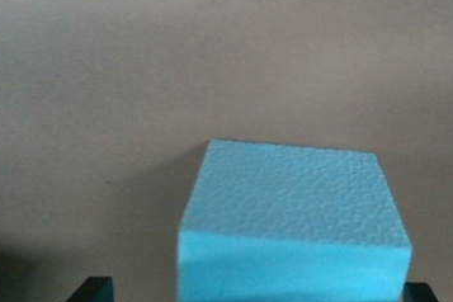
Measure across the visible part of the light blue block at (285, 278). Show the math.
Real size ≈ 5.6 cm
Endpoints: (179, 272), (401, 285)
Apparent size = √((401 - 179)² + (285 - 272)²) = 222 px
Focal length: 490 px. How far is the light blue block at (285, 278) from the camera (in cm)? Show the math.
Depth = focal length · real size / apparent size = 490 · 5.6 / 222 = 12.4 cm
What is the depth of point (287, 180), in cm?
14.9
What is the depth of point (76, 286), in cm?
19.5
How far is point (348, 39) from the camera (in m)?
0.159
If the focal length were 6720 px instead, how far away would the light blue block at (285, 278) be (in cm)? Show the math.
Depth = focal length · real size / apparent size = 6720 · 5.6 / 222 = 169.5 cm
